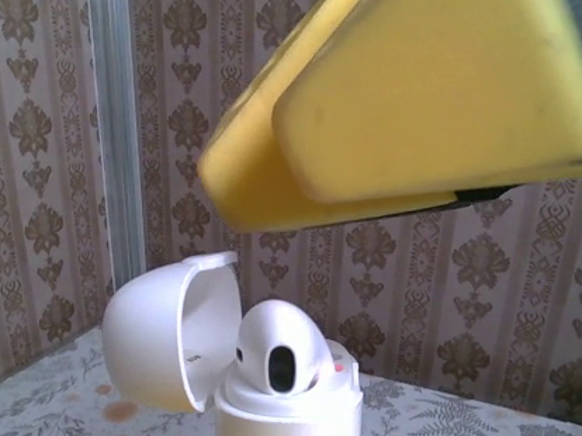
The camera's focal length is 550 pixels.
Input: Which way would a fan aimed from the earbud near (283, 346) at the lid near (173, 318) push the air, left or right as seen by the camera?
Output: left
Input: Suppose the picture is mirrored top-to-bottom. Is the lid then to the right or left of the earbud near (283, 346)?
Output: left
